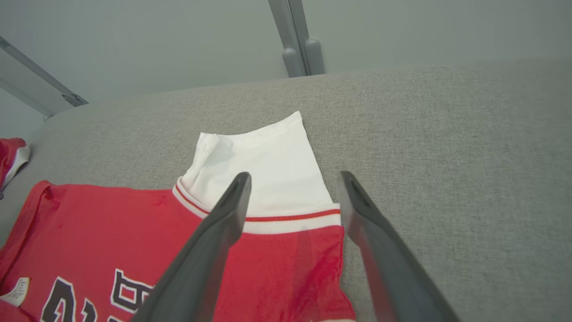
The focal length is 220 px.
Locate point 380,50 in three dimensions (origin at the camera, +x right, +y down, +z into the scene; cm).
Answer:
(22.9, -26.4, 52.8)

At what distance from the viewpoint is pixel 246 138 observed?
23.6cm

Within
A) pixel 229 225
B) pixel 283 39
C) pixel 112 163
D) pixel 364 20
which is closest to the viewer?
pixel 229 225

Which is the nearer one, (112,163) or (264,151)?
(264,151)

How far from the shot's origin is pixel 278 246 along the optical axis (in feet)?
0.540

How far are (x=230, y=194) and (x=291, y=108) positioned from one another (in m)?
0.181

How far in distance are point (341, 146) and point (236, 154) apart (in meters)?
0.105

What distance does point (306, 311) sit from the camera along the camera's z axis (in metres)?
0.140

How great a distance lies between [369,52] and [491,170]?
0.470m

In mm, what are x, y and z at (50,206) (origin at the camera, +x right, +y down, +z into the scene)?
(-305, 61, 269)

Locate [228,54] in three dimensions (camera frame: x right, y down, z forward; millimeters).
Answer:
(-156, -285, 595)

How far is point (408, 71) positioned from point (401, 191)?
0.487ft

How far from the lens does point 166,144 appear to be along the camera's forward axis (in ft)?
0.899

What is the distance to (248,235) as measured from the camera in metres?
0.174

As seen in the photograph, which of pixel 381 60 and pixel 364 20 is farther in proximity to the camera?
pixel 381 60

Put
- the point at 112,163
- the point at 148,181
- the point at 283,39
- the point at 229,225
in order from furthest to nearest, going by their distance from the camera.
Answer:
the point at 283,39 → the point at 112,163 → the point at 148,181 → the point at 229,225

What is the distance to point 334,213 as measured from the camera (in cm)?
16.4

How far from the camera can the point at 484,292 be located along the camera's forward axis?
0.124 metres

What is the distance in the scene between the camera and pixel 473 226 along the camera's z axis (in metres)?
0.143

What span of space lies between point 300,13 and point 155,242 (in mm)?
520

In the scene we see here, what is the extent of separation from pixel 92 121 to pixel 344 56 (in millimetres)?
561

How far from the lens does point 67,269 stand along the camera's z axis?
0.212 m

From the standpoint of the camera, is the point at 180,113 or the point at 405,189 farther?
the point at 180,113
